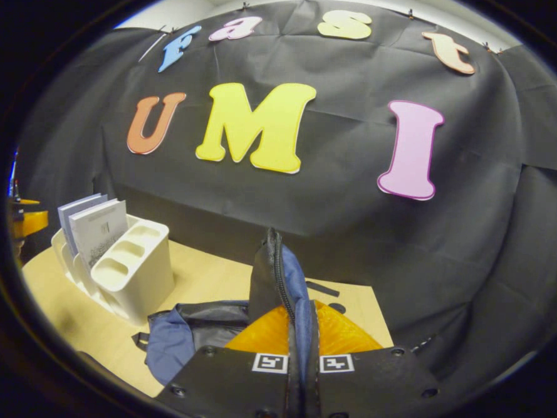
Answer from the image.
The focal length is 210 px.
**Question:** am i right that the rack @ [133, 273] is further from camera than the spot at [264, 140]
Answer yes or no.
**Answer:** No.

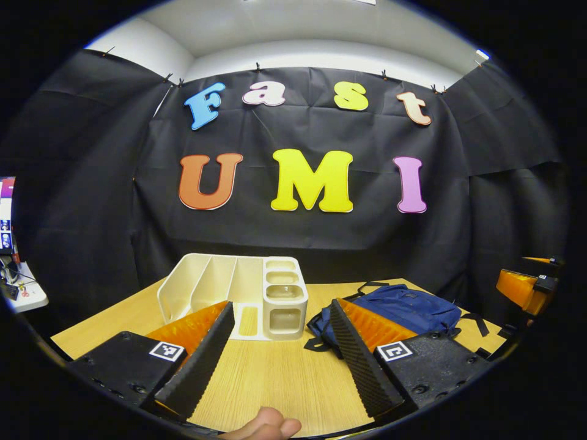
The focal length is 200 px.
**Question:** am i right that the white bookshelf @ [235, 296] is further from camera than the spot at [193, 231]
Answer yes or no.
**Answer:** No.

